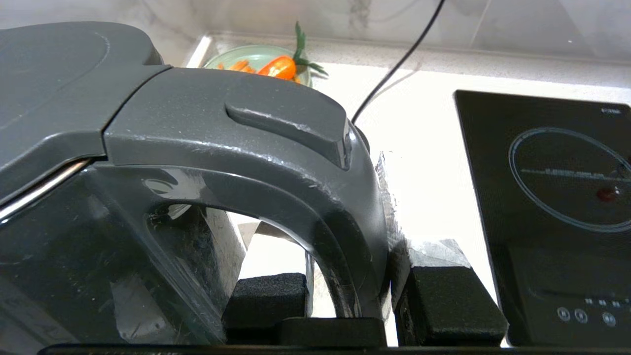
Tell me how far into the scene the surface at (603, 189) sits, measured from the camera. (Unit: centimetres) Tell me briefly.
It's roughly 46.3 centimeters from the lens.

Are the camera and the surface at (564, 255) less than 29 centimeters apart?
no

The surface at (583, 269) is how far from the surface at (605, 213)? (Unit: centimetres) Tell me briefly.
The distance is about 10.6 centimeters.

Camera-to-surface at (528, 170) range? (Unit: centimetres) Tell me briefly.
Approximately 48.1 centimeters.

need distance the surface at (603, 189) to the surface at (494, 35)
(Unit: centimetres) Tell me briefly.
My estimate is 30.3 centimeters.

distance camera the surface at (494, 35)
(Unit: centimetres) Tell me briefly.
About 55.8 centimeters.

